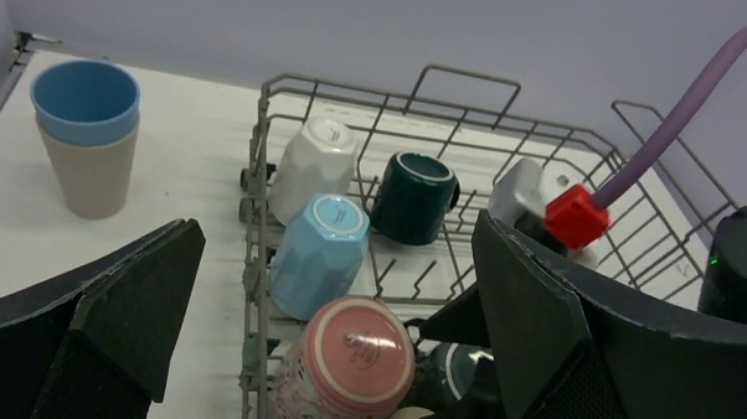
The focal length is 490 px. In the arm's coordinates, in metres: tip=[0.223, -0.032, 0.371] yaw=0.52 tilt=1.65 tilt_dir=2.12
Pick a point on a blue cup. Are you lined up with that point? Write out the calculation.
Blue cup: at (87, 99)
Where the gripper would land if it went straight down: below the picture
Gap right in the picture ≈ -0.192 m
Gap up in the picture ≈ 0.293 m
Picture right, in the arm's axes = (cos(yaw), sin(yaw)) = (cos(0.52), sin(0.52)) = (0.868, 0.497)
Picture up, in the arm's axes = (-sin(yaw), cos(yaw)) = (-0.497, 0.868)
Move = gap right * picture right + gap up * picture up = -0.192 * (0.868, 0.497) + 0.293 * (-0.497, 0.868) = (-0.312, 0.159) m
New position = tip + move = (0.223, -0.032) + (-0.312, 0.159) = (-0.089, 0.127) m
Length of the move = sqrt((-0.312)^2 + 0.159^2) = 0.350 m
Lined up (within 0.02 m)? 0.350 >= 0.02, so no
